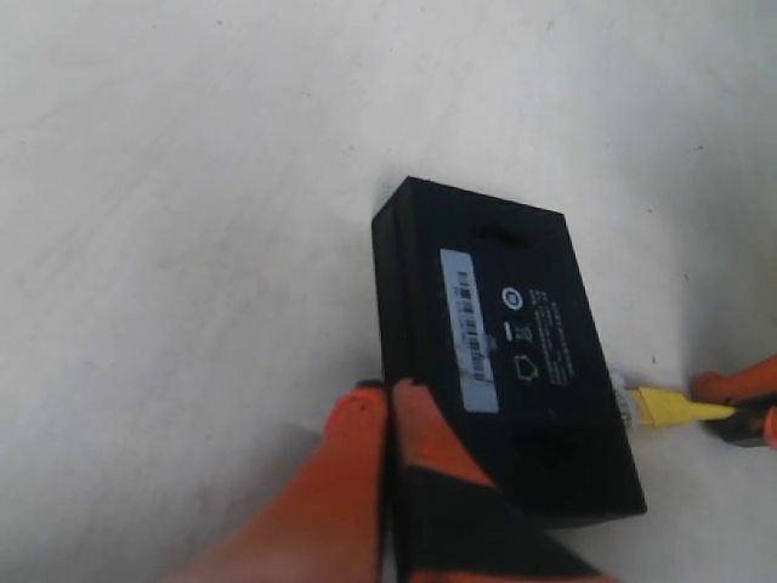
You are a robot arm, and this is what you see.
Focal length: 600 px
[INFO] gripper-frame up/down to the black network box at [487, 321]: Up: 1.1 centimetres
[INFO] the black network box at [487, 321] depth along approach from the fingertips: 2.4 centimetres
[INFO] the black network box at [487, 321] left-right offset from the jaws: Right: 2.2 centimetres
